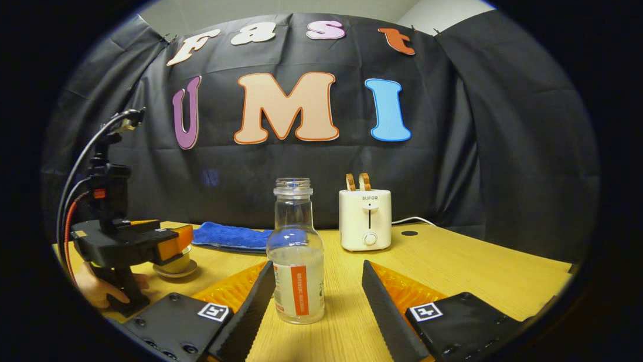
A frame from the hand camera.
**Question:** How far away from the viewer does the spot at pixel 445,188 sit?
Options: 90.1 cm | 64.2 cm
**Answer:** 64.2 cm

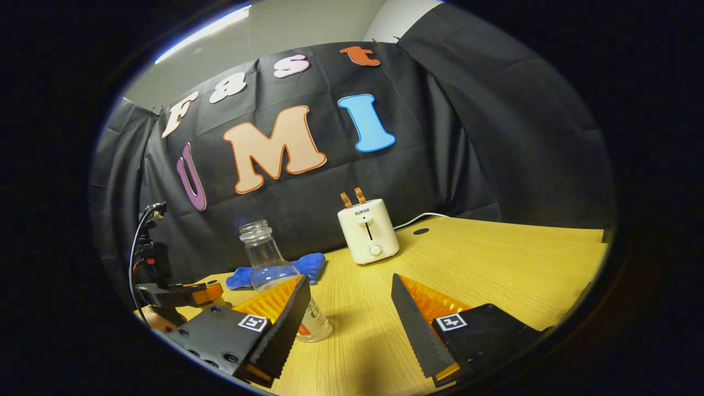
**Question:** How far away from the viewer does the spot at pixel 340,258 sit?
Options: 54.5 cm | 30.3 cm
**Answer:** 54.5 cm

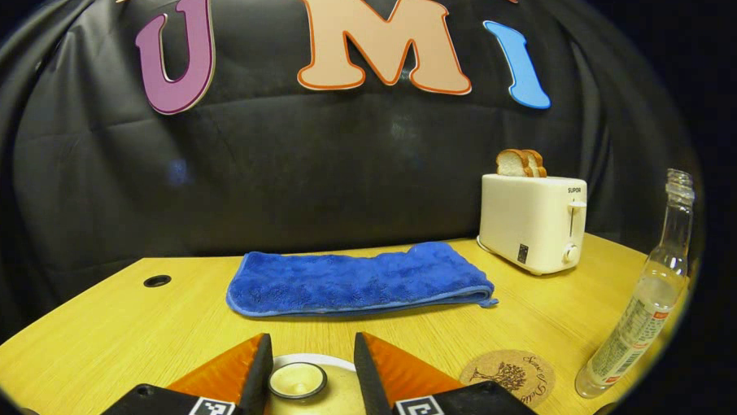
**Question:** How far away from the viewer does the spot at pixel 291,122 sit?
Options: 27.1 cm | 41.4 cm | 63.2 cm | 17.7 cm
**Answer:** 41.4 cm

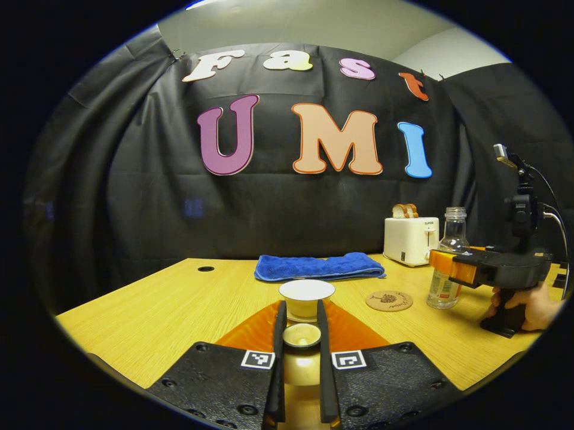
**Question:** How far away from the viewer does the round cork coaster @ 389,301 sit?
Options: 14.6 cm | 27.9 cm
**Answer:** 27.9 cm

